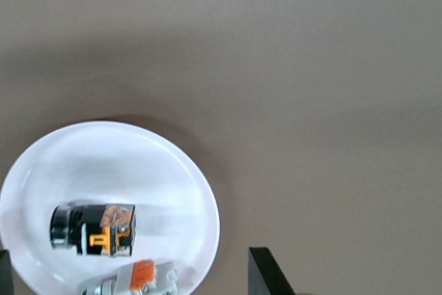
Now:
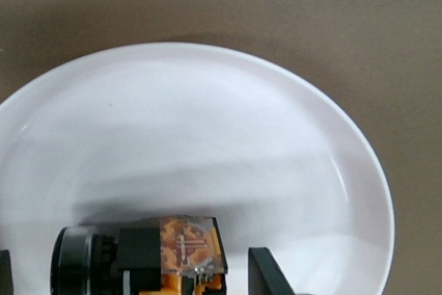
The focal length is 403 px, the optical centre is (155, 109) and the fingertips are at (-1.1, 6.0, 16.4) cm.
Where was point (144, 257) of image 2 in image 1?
[94, 218]
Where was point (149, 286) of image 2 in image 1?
[95, 232]
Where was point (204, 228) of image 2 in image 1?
[128, 209]
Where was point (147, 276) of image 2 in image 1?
[94, 227]
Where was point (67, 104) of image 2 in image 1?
[64, 145]
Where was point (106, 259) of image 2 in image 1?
[76, 220]
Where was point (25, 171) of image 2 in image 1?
[41, 177]
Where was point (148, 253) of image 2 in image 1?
[96, 217]
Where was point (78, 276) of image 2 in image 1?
[62, 227]
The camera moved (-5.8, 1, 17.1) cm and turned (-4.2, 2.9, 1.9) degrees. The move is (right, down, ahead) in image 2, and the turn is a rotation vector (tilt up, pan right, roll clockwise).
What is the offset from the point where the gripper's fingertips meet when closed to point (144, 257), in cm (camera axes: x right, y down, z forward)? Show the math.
Same point in image 1: (94, 218)
Lens distortion: small
Corrected for the turn = (94, 218) rotated by (4.2, -2.9, -1.9) degrees = (77, 190)
Parallax in x = 77 − 144 = -67 px
Pixels from centre = 77 − 155 = -78 px
Depth = (focal length × move right − pixels from centre × move ahead) ÷ parallax = (403 × (-5.8) − (-78) × 17.1) ÷ (-67) = (-2337.4 − (-1333.8)) ÷ (-67) = -1003.6 ÷ (-67) = 15.0 cm
Right of the camera = (x − centre x) × depth ÷ focal length = (144 − 155) × 15.0 ÷ 403 = -0.4 cm
Down from the camera = (y − centre y) × depth ÷ focal length = (257 − 109) × 15.0 ÷ 403 = 5.5 cm
From the fingertips = (right, down, depth) − fingertips = (-0.4, 5.5, 15.0) − (-1.1, 6.0, 16.4) = (0.7, -0.5, -1.4) cm
Would the fingertips close on that exact spot? yes
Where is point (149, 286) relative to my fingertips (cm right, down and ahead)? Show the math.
Same point in image 1: (95, 232)
Lens distortion: small
Corrected for the turn = (95, 232) rotated by (4.2, -2.9, -1.9) degrees = (79, 203)
Parallax in y = 203 − 286 = -83 px
Pixels from centre = 203 − 109 = 94 px
Depth = (focal length × move down − pixels from centre × move ahead) ÷ parallax = (403 × 1 − 94 × 17.1) ÷ (-83) = (403 − 1607.4) ÷ (-83) = -1204.4 ÷ (-83) = 14.5 cm
Right of the camera = (x − centre x) × depth ÷ focal length = (149 − 155) × 14.5 ÷ 403 = -0.2 cm
Down from the camera = (y − centre y) × depth ÷ focal length = (286 − 109) × 14.5 ÷ 403 = 6.4 cm
From the fingertips = (right, down, depth) − fingertips = (-0.2, 6.4, 14.5) − (-1.1, 6.0, 16.4) = (0.9, 0.4, -1.9) cm
Would the fingertips close on that exact spot? yes
